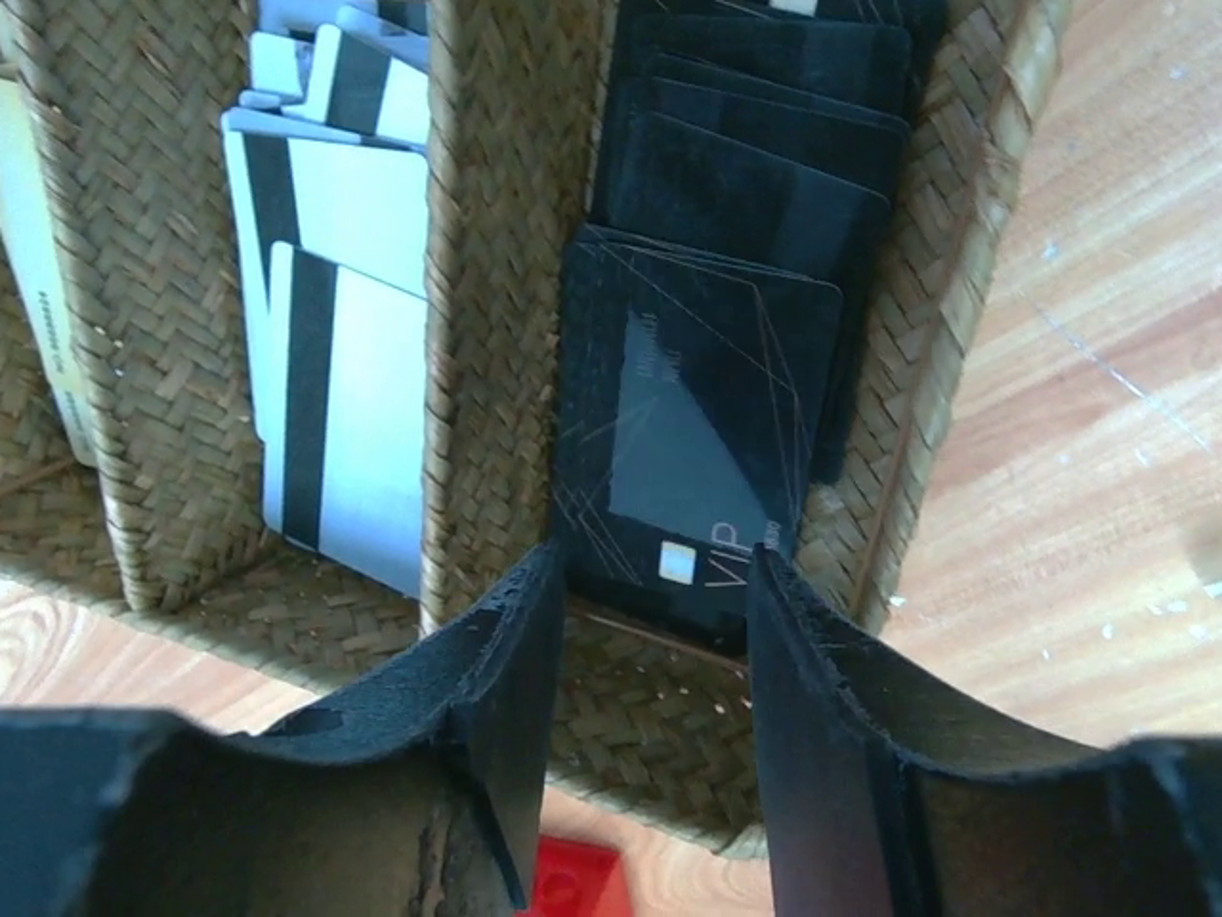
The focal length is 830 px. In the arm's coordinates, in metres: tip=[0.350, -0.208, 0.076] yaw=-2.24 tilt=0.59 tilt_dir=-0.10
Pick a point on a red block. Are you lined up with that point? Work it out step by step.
Red block: at (579, 868)
Going straight down, the gripper lands at: (726, 467)
Offset right in the picture ~ -0.044 m
Offset up in the picture ~ -0.155 m
Picture right, in the arm's axes = (cos(yaw), sin(yaw)) = (cos(-2.24), sin(-2.24)) = (-0.620, -0.784)
Picture up, in the arm's axes = (-sin(yaw), cos(yaw)) = (0.784, -0.620)
Move = offset right * picture right + offset up * picture up = -0.044 * (-0.620, -0.784) + (-0.155) * (0.784, -0.620) = (-0.094, 0.131) m
Target = tip + move = (0.350, -0.208) + (-0.094, 0.131) = (0.256, -0.077) m
Distance to move = sqrt((-0.094)**2 + 0.131**2) = 0.161 m
Lined up (within 0.02 m)? 0.161 >= 0.02, so no
